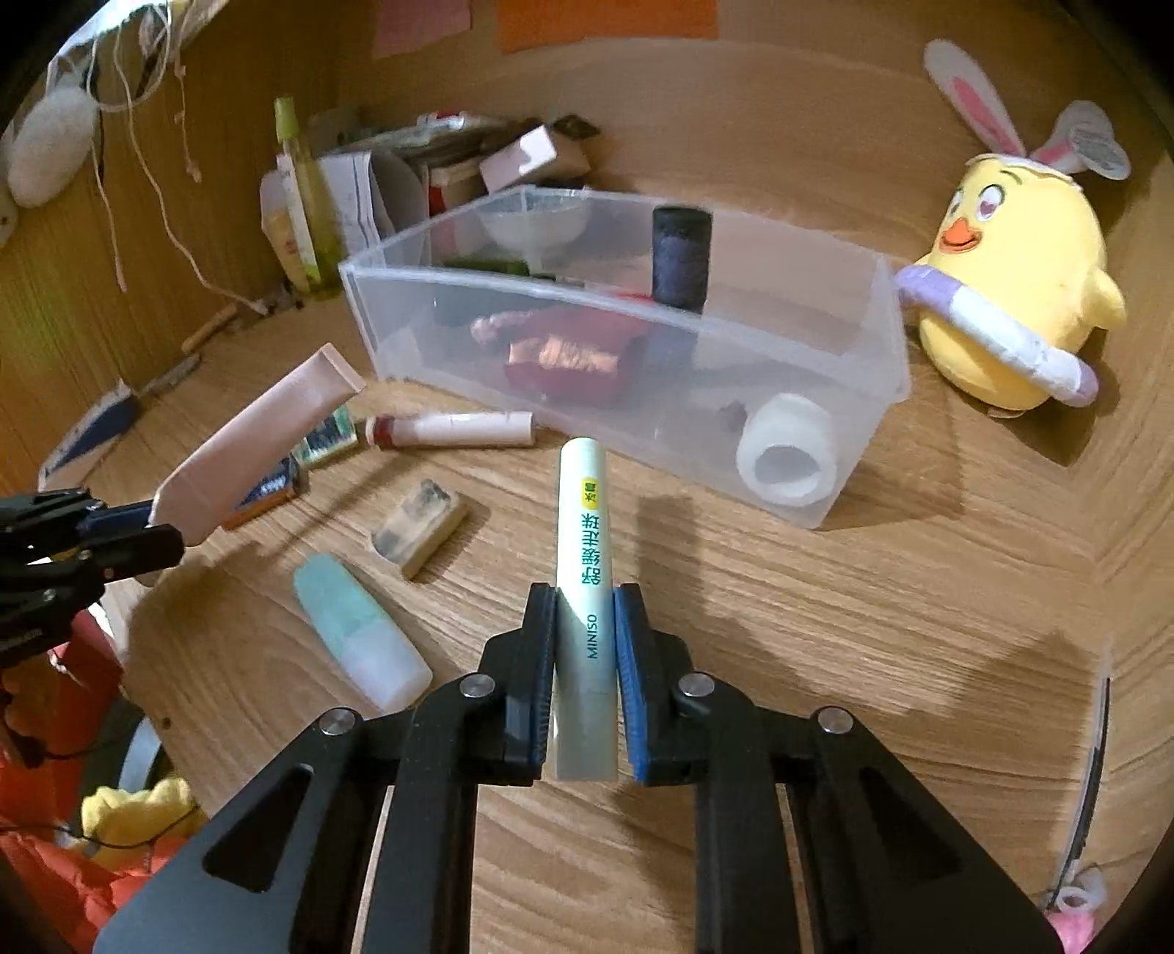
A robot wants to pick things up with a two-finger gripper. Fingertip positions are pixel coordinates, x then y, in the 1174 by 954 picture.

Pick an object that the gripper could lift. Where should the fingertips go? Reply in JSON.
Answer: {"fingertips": [[384, 511], [462, 556]]}

